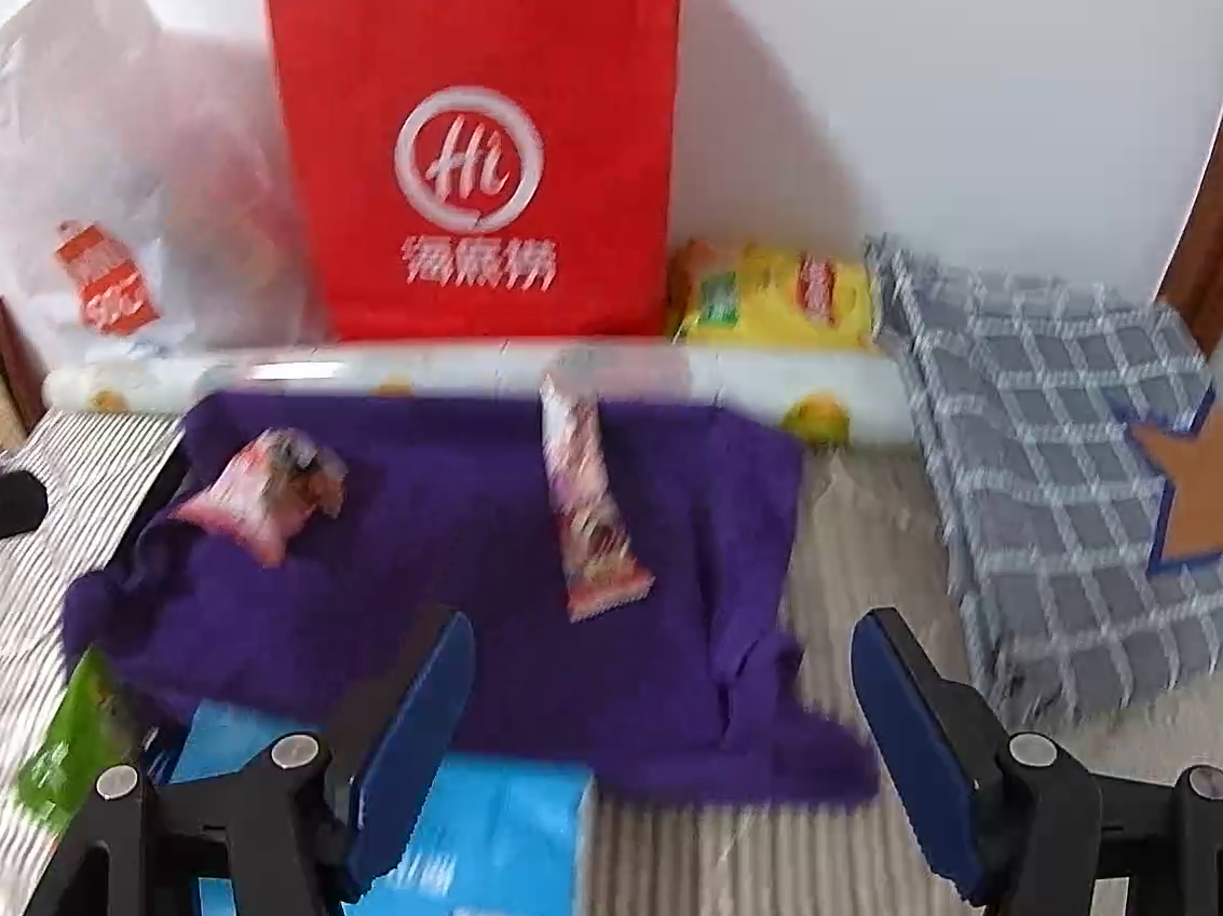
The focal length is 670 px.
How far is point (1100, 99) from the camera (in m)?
0.37
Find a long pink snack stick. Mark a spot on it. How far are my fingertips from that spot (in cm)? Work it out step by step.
Where the fingertips would meet: pixel (669, 629), depth ≈ 12.9 cm
Long pink snack stick: pixel (590, 502), depth ≈ 31.8 cm
Ahead = object depth − fingertip depth = 31.8 − 12.9 = 18.9 cm
Right of the fingertips ≈ -3.6 cm
Down from the fingertips ≈ -1.0 cm
Straight-line distance = √(ahead² + right² + down²) = √(18.9² + (-3.6)² + (-1.0)²) = 19.3 cm
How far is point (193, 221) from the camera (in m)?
0.33
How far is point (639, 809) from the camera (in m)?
0.24
